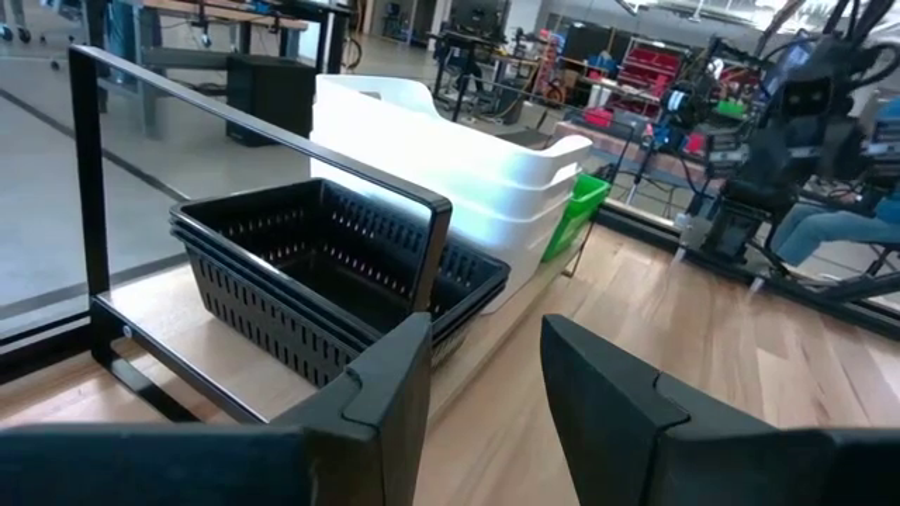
**Which way to the black perforated baskets near (324, 274) from the tool tip, left or right?**
left

**I want to know how far the black perforated baskets near (324, 274) is from the camera. No need to be exact.**
318 mm

